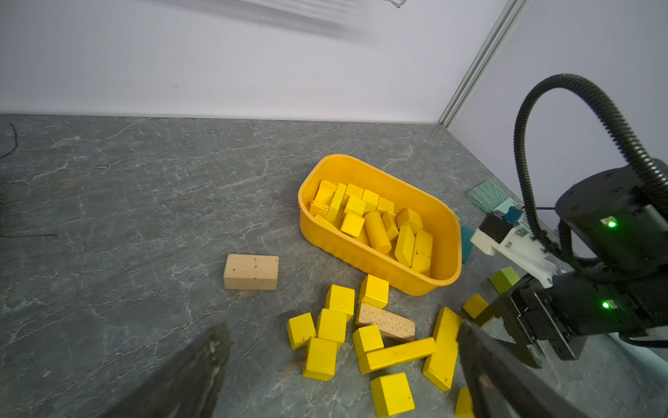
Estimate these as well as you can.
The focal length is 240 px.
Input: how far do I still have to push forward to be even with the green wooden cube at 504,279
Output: About 22.9 cm, forward only.
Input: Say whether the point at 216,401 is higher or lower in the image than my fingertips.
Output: In the image, the point at 216,401 appears lower than the fingertips.
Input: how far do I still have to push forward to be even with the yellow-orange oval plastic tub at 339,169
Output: About 33.9 cm, forward only.
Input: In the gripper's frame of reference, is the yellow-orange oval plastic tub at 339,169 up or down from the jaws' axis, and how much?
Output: Shift 4.6 cm down.
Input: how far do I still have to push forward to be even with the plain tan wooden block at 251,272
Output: About 15.0 cm, forward only.
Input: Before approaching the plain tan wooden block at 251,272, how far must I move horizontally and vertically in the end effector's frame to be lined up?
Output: It's 9.9 cm left and 10.1 cm down in the gripper's frame.
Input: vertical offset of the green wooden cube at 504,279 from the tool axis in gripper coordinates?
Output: For the arm to point straight at the green wooden cube at 504,279, its up/down shift in the end effector's frame is 18.6 cm down.
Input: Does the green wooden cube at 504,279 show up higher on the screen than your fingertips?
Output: Yes.
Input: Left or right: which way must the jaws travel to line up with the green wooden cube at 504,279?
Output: Right, judging by the image.
